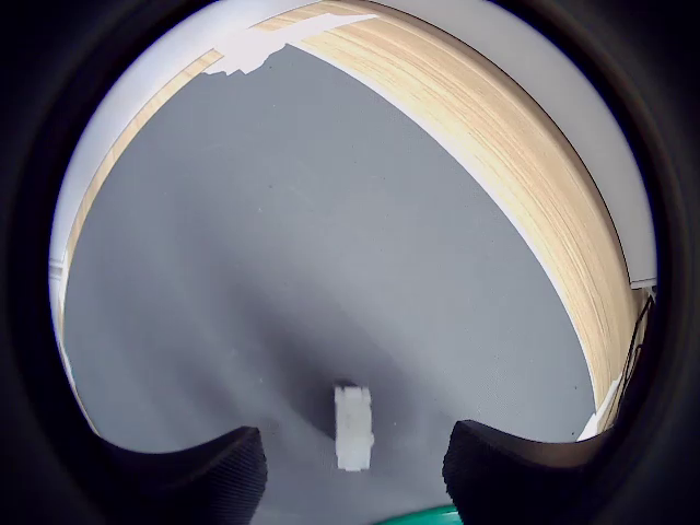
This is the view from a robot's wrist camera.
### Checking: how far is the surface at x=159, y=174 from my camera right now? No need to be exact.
0.11 m

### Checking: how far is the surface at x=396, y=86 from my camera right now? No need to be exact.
0.12 m

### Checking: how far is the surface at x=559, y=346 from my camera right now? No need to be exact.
0.11 m

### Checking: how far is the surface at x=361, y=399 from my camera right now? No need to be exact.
0.10 m

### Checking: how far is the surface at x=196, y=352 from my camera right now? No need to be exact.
0.10 m

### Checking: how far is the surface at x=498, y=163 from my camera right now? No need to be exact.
0.11 m

